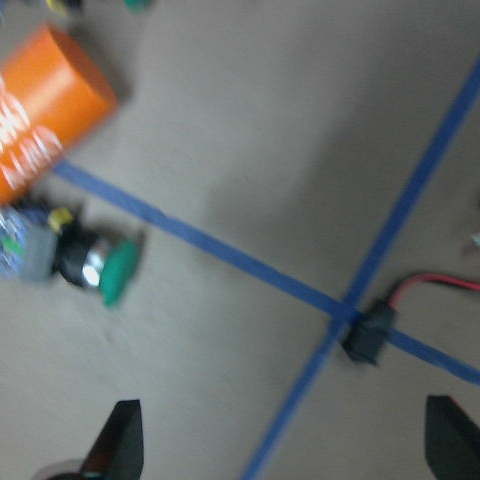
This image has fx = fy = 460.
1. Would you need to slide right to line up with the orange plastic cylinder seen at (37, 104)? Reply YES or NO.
NO
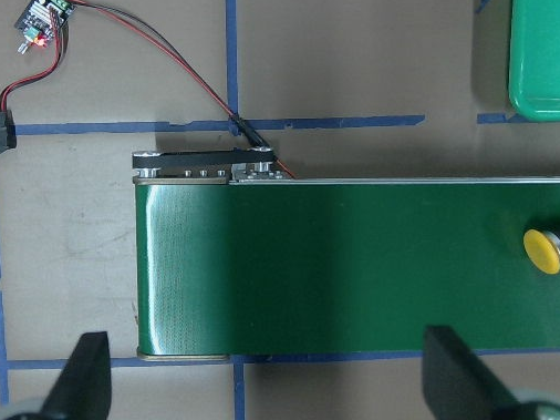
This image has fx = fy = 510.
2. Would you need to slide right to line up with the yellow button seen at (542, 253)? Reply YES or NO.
YES
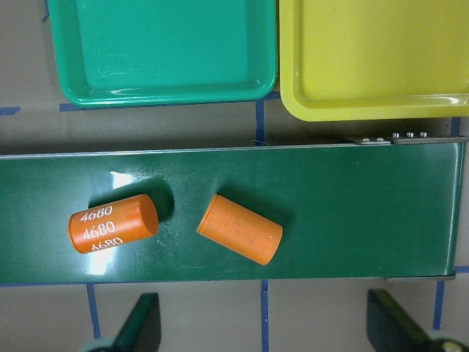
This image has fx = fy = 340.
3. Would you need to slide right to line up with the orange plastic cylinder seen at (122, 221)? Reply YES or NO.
NO
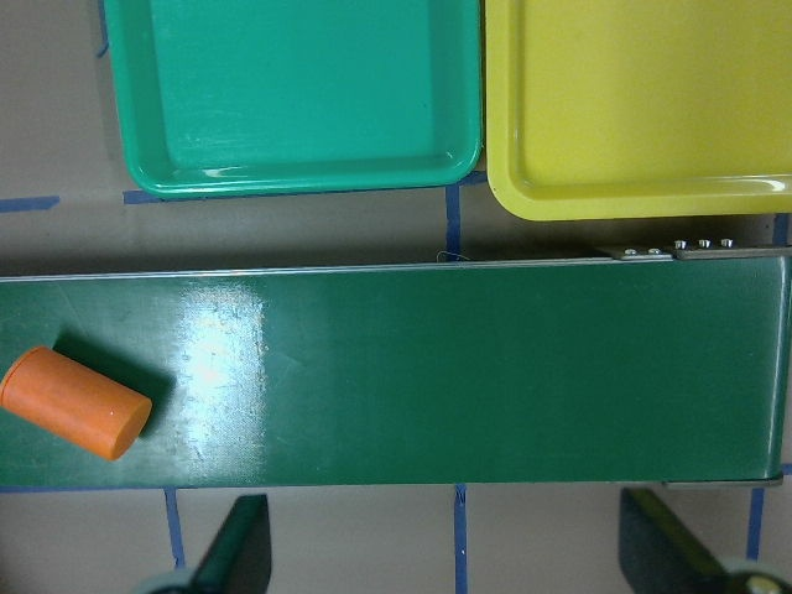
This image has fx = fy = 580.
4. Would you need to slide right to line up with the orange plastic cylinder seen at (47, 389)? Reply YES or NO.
NO
